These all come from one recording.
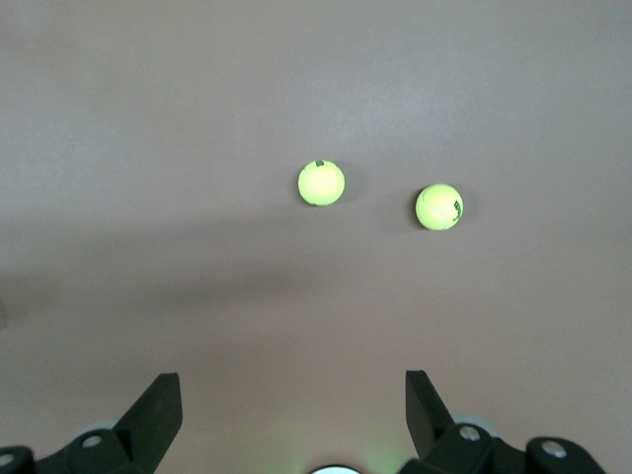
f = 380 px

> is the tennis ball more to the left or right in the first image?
Right
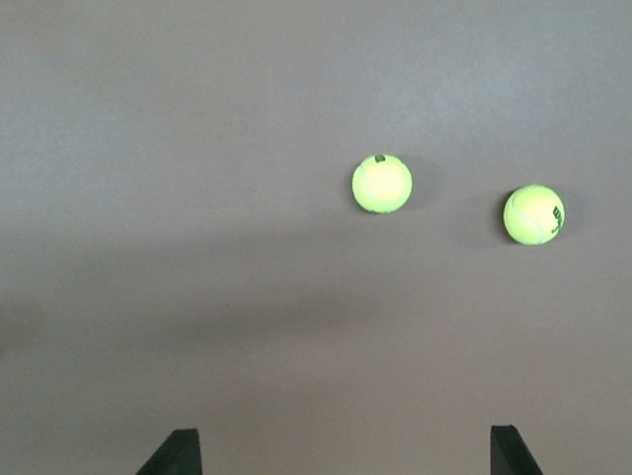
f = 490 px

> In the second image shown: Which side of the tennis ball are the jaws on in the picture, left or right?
Left
